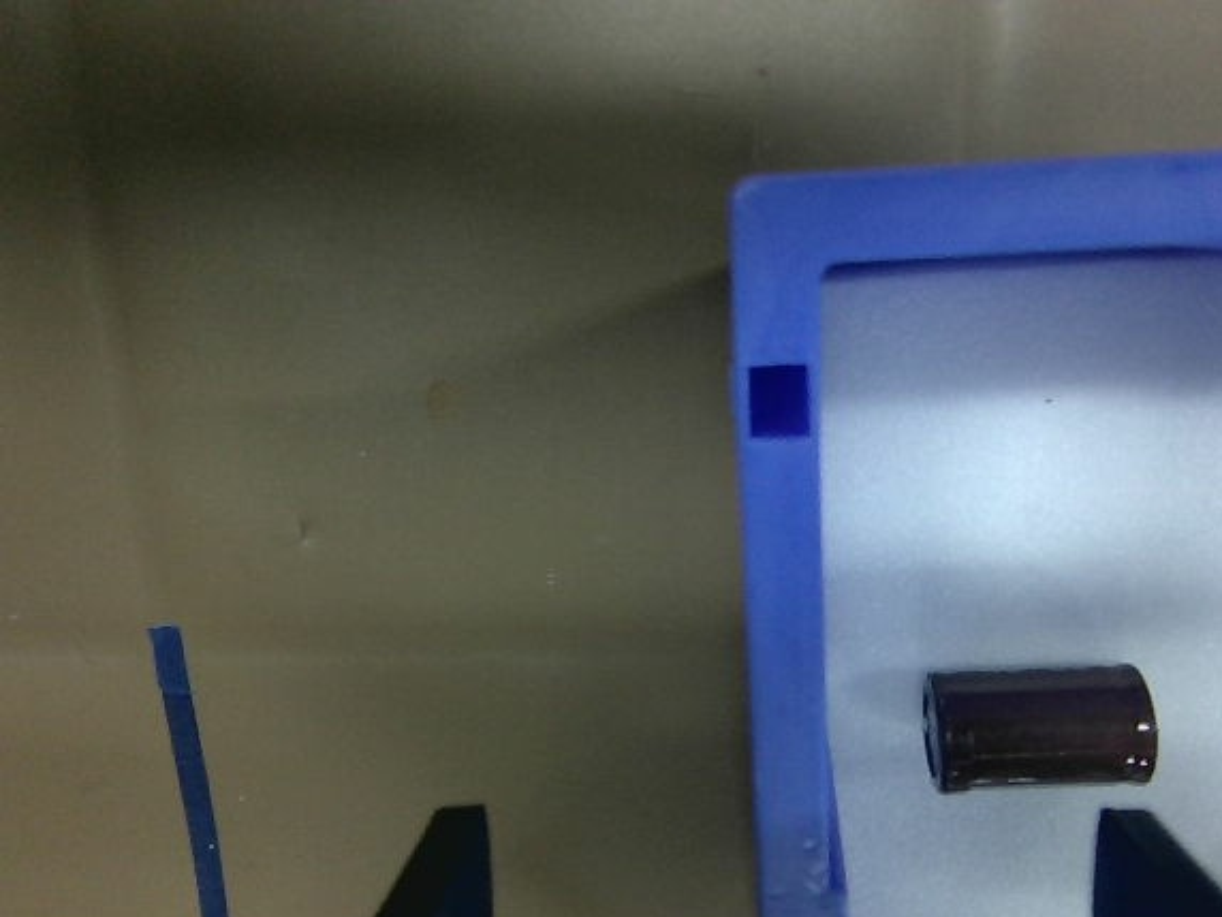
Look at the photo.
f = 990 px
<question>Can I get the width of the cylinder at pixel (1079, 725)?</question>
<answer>I'd put it at 2.8 cm.</answer>
